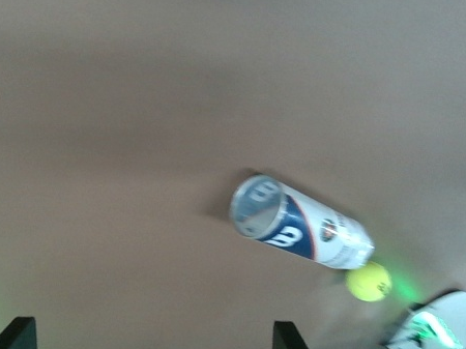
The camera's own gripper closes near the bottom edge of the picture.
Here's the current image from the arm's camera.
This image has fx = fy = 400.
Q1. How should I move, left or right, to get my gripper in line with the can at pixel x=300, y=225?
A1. right

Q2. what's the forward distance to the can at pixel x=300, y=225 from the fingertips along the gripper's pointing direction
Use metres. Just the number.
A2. 0.296

